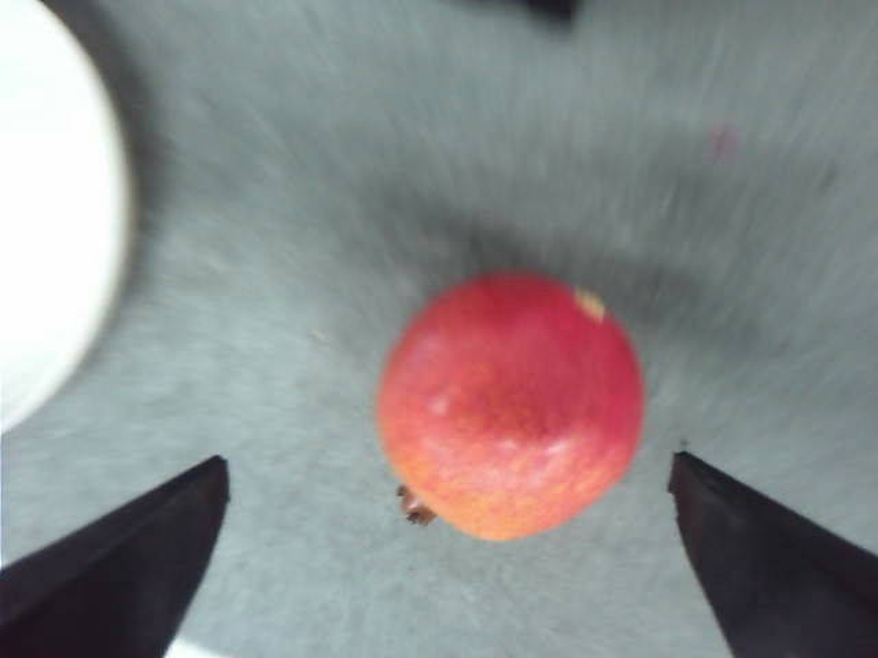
Quick check: the pomegranate @ (512, 406) wider than 0.047m?
Yep.
distance camera the pomegranate @ (512, 406)
Answer in a sentence.
Measured from the camera, the pomegranate @ (512, 406) is 0.158m away.
